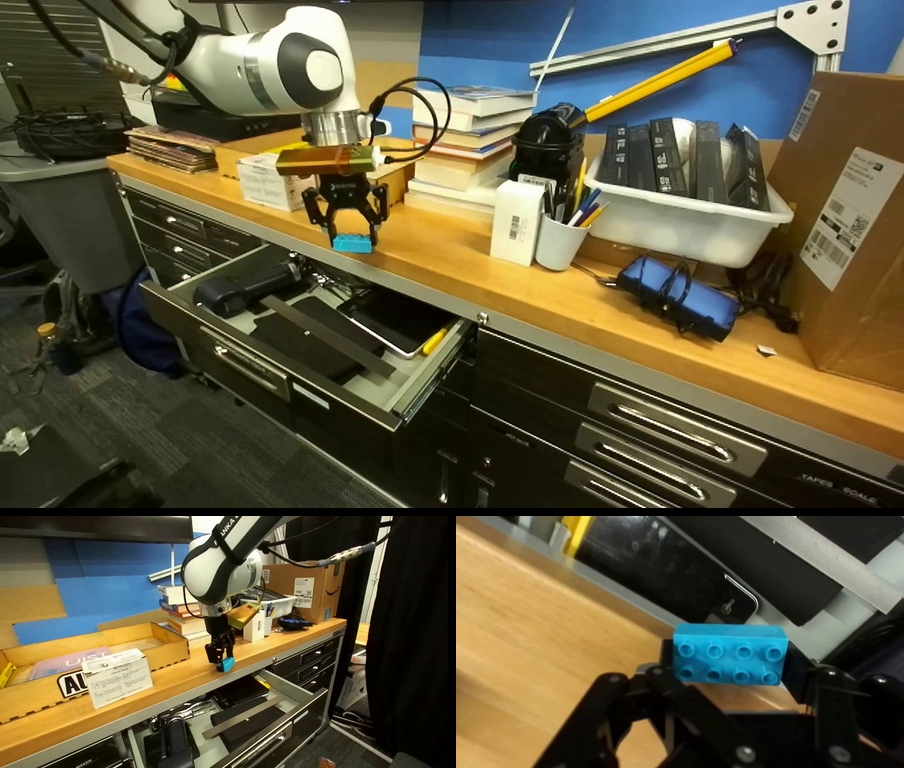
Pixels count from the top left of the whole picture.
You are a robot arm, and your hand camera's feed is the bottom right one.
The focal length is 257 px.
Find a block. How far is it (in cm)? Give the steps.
Position in the image: (730, 665)
Edge pixels: (729, 683), (731, 624)
Span in pixels = sqrt((731 - 729)**2 + (683 - 624)**2) = 59 px
Physical span ~ 3.6 cm
Depth = focal length * physical span / span in pixels = 257 * 3.6 / 59 = 15.7 cm
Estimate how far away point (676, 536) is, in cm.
30.8
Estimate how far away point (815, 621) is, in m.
0.344
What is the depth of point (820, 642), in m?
0.354
